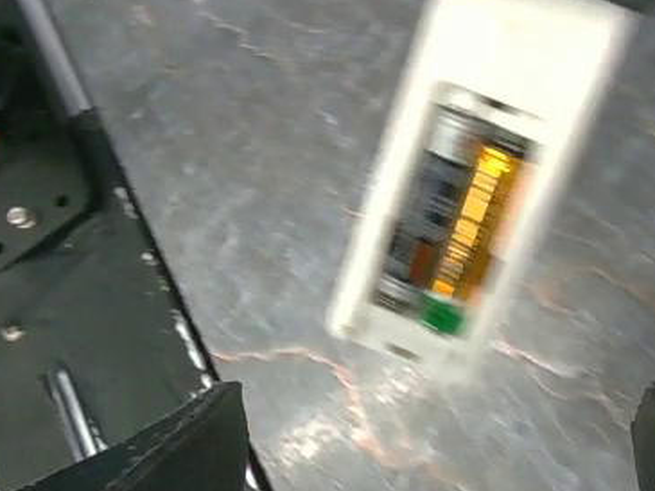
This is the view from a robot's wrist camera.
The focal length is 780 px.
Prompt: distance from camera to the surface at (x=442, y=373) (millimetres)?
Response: 168 millimetres.

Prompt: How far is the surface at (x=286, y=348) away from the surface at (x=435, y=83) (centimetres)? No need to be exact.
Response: 19 centimetres.

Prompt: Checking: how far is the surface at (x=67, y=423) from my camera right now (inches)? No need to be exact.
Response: 14 inches.

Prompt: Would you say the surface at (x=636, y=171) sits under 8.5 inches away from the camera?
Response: No.

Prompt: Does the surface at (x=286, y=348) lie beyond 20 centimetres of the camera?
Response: Yes.

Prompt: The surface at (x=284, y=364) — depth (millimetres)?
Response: 322 millimetres.

